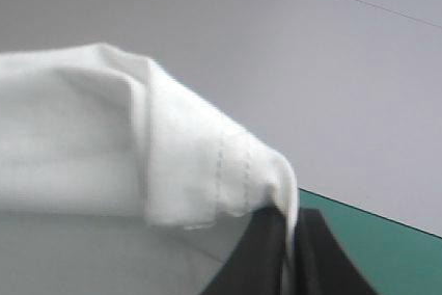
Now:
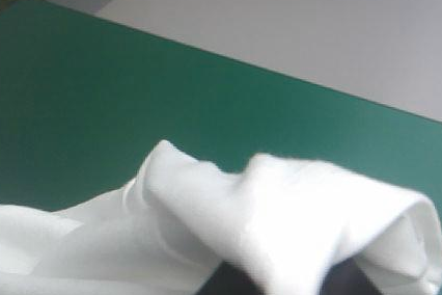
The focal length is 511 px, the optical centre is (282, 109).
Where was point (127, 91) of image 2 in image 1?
out of view
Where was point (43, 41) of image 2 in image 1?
out of view
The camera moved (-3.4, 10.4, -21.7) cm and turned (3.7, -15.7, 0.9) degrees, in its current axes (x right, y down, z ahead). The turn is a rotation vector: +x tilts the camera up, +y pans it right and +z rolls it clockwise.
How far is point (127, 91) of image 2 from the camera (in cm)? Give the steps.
In image 1: out of view, so can't triangulate
Estimated depth ≈ 79.0 cm
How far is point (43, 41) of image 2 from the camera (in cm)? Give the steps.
In image 1: out of view, so can't triangulate
Estimated depth ≈ 88.1 cm
